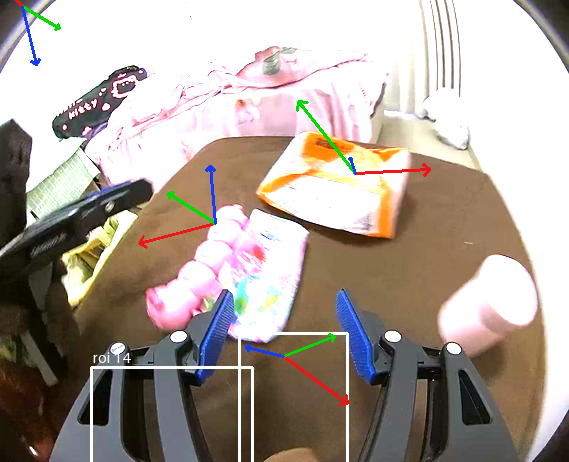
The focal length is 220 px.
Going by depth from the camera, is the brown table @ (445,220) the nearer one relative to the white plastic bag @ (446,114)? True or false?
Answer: True.
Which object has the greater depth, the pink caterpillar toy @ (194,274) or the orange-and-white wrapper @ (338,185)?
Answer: orange-and-white wrapper
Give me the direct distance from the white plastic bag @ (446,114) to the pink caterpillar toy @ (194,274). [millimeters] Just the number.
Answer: 1751
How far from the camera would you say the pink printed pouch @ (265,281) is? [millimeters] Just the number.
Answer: 175
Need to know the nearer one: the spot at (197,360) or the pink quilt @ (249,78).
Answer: spot at (197,360)
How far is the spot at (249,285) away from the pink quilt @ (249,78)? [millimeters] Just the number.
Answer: 439
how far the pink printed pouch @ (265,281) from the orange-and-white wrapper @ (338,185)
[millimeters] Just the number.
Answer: 134
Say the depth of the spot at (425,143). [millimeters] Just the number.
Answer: 1228
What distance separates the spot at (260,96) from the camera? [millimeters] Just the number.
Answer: 390
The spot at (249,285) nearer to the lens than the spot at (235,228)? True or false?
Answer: True.
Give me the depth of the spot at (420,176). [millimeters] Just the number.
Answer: 257
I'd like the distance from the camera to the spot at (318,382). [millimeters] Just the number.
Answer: 123
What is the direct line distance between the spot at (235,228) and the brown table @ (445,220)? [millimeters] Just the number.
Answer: 226
